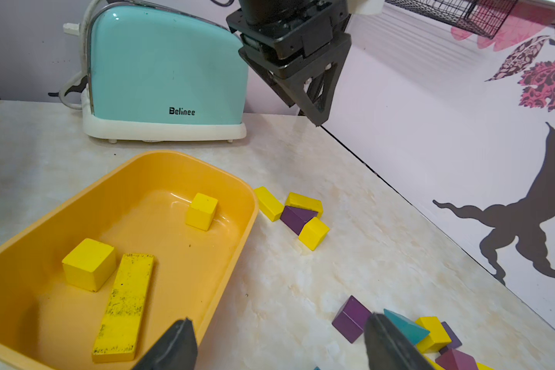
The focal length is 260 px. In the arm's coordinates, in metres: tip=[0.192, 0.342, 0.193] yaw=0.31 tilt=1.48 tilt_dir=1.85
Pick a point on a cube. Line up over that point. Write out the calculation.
Cube: at (202, 210)
Spot straight below the gripper: below the picture
Gap right in the picture ≈ -0.063 m
Gap up in the picture ≈ 0.208 m
Picture right, in the arm's axes = (cos(yaw), sin(yaw)) = (cos(0.31), sin(0.31)) = (0.952, 0.305)
Picture up, in the arm's axes = (-sin(yaw), cos(yaw)) = (-0.305, 0.952)
Move = gap right × picture right + gap up × picture up = -0.063 × (0.952, 0.305) + 0.208 × (-0.305, 0.952) = (-0.123, 0.179) m
Goal = tip + move = (0.192, 0.342) + (-0.123, 0.179) = (0.069, 0.521) m
Length of the move = √((-0.123)² + 0.179²) = 0.217 m
Lined up already (within 0.02 m)? 0.217 ≥ 0.02, so no
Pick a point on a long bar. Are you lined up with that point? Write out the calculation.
Long bar: at (124, 306)
Spot straight below the gripper: below the picture
Gap right in the picture ≈ -0.098 m
Gap up in the picture ≈ 0.088 m
Picture right, in the arm's axes = (cos(yaw), sin(yaw)) = (cos(0.31), sin(0.31)) = (0.952, 0.305)
Picture up, in the arm's axes = (-sin(yaw), cos(yaw)) = (-0.305, 0.952)
Move = gap right × picture right + gap up × picture up = -0.098 × (0.952, 0.305) + 0.088 × (-0.305, 0.952) = (-0.120, 0.054) m
Goal = tip + move = (0.192, 0.342) + (-0.120, 0.054) = (0.072, 0.396) m
Length of the move = √((-0.120)² + 0.054²) = 0.132 m
Lined up (within 0.02 m)? 0.132 ≥ 0.02, so no
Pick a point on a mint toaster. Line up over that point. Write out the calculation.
Mint toaster: at (164, 71)
Spot straight below the gripper: below the picture
Gap right in the picture ≈ -0.179 m
Gap up in the picture ≈ 0.369 m
Picture right, in the arm's axes = (cos(yaw), sin(yaw)) = (cos(0.31), sin(0.31)) = (0.952, 0.305)
Picture up, in the arm's axes = (-sin(yaw), cos(yaw)) = (-0.305, 0.952)
Move = gap right × picture right + gap up × picture up = -0.179 × (0.952, 0.305) + 0.369 × (-0.305, 0.952) = (-0.283, 0.297) m
Goal = tip + move = (0.192, 0.342) + (-0.283, 0.297) = (-0.091, 0.639) m
Length of the move = √((-0.283)² + 0.297²) = 0.410 m
Lined up already (within 0.02 m)? 0.410 ≥ 0.02, so no
